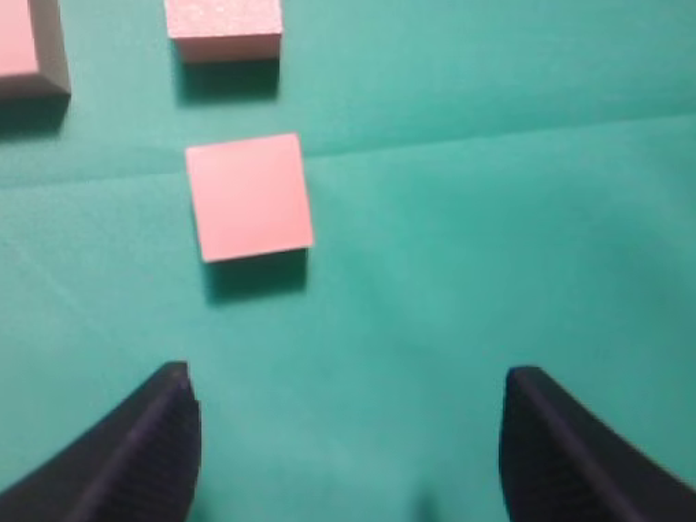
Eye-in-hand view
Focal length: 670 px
What's the range from the camera to point (430, 261)?
about 8.4 inches
What distance is there between point (408, 111) and point (332, 270)?
about 2.2 inches
Tell me the distance between the camera and point (102, 29).
about 7.8 inches
How far away from the viewer does point (332, 270) sit?
about 8.3 inches
From the camera, how far is point (15, 237)?
about 7.8 inches
